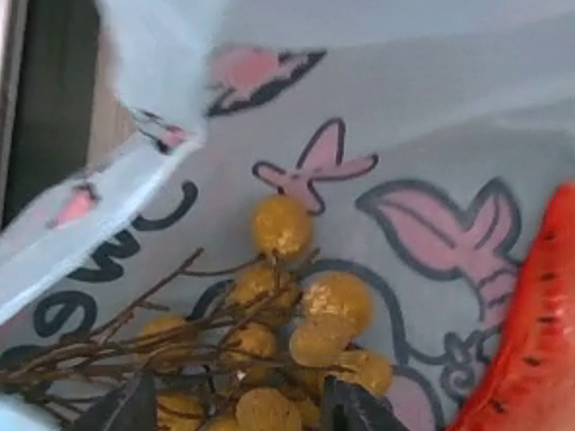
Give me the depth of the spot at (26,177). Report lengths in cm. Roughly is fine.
roughly 32 centimeters
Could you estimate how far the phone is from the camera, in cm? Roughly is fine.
no phone visible
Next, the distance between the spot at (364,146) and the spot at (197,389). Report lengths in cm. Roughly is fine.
roughly 12 centimeters
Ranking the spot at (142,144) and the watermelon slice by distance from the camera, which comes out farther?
the watermelon slice
